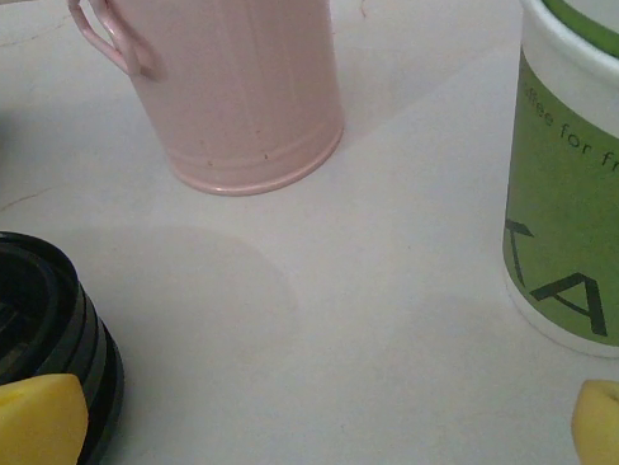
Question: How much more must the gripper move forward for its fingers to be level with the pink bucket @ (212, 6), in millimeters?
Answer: 105mm

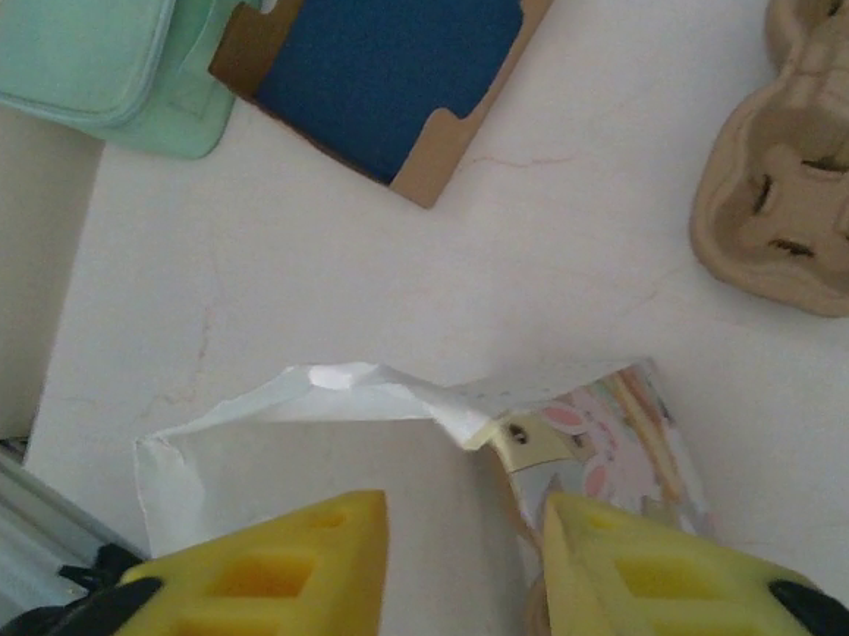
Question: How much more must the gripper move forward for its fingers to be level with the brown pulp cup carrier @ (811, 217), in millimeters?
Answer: 225mm

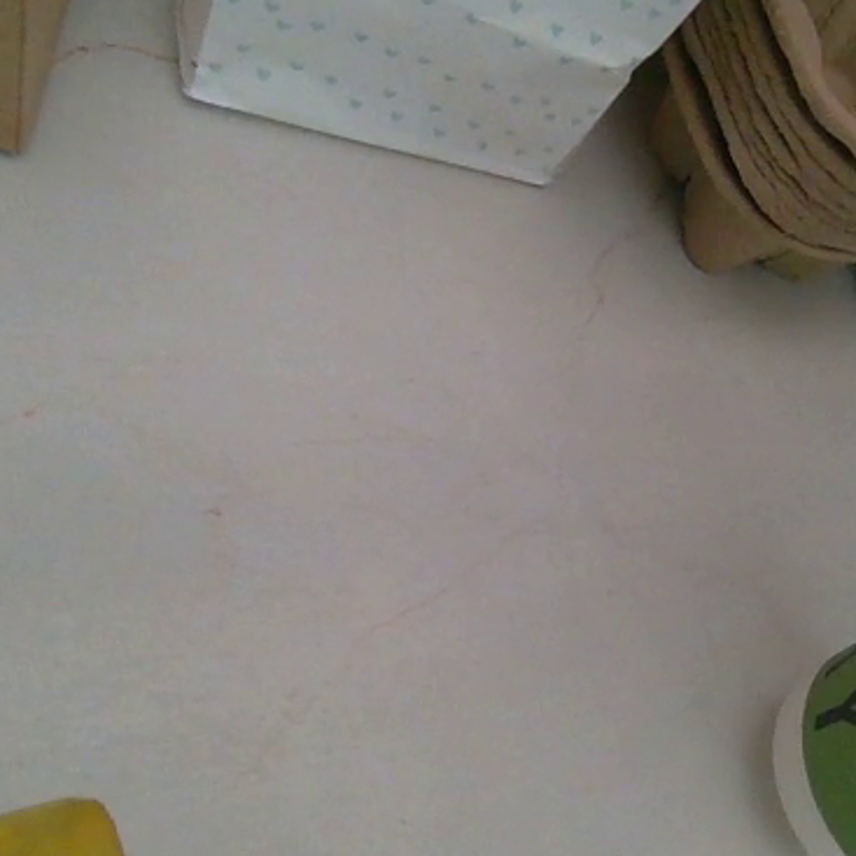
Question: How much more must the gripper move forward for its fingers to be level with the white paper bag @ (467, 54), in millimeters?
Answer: 197mm

